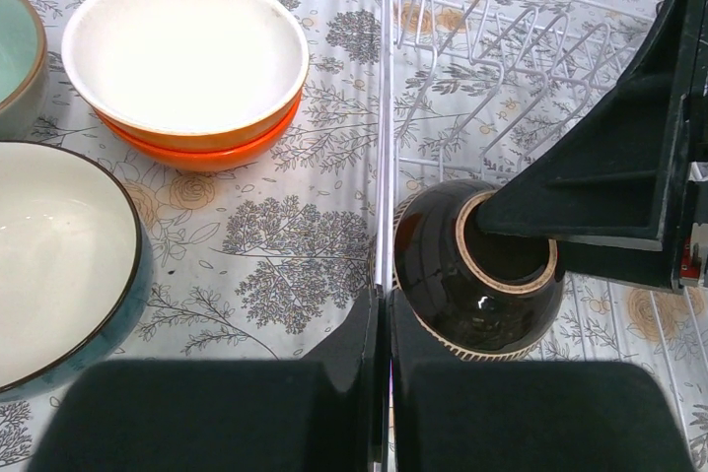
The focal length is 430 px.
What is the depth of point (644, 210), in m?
0.153
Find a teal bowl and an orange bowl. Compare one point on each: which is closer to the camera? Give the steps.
Teal bowl: pixel (40, 265), depth ≈ 22.5 cm
Orange bowl: pixel (187, 68), depth ≈ 25.7 cm
Depths: 22.5 < 25.7
Closer: teal bowl
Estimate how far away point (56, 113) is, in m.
0.264
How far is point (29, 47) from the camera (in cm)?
22.3
